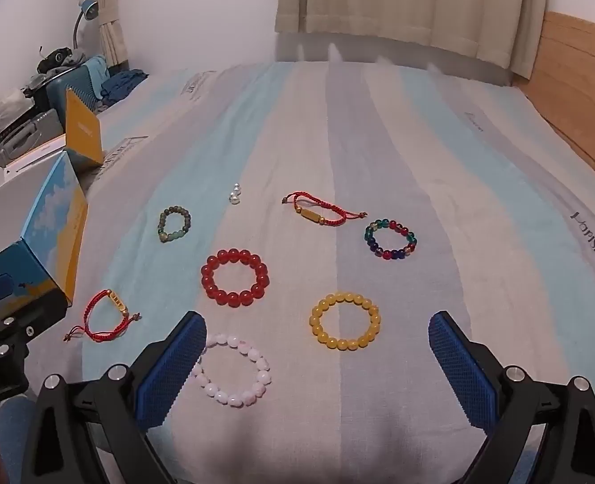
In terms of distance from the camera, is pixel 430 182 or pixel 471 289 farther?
pixel 430 182

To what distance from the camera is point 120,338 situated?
238 mm

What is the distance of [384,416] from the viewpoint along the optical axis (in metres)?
0.189

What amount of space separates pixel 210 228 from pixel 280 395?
0.224 m

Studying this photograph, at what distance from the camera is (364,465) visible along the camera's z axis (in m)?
0.160

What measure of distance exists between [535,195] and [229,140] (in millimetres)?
652

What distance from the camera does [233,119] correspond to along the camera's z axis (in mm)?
641

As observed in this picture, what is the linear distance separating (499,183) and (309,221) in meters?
0.397

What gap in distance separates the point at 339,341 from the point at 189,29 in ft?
4.667

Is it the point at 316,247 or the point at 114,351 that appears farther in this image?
the point at 316,247

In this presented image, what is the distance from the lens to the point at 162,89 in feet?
3.036

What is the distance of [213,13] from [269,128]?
914 millimetres

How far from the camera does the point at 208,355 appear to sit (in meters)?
0.232

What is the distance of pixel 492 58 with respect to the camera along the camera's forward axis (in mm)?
823

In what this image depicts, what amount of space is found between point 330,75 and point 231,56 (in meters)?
0.524

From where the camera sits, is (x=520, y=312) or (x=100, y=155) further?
(x=100, y=155)

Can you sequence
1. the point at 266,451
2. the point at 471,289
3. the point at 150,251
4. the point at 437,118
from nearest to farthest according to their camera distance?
1. the point at 266,451
2. the point at 471,289
3. the point at 150,251
4. the point at 437,118

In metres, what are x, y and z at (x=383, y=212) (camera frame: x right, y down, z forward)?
(0.118, -0.040, 0.362)

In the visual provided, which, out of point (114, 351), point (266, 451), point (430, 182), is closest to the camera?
point (266, 451)

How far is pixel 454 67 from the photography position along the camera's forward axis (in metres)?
0.983

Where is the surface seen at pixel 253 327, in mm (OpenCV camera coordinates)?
(-44, 82, 255)

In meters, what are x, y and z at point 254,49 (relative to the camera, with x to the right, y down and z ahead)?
(-0.222, -0.885, 1.039)

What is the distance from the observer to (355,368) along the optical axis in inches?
8.75
